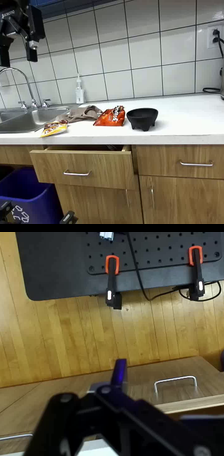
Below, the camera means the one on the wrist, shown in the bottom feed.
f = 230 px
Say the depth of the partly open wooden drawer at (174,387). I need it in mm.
616 millimeters, roughly.
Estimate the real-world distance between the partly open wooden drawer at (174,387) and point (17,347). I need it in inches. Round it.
Close to 41 inches.
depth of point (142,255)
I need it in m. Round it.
Looks like 0.50 meters.
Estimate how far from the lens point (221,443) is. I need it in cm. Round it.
It's roughly 8 centimeters from the lens.
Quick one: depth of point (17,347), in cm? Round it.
That's 137 centimeters.
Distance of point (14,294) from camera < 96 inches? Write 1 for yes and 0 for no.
1
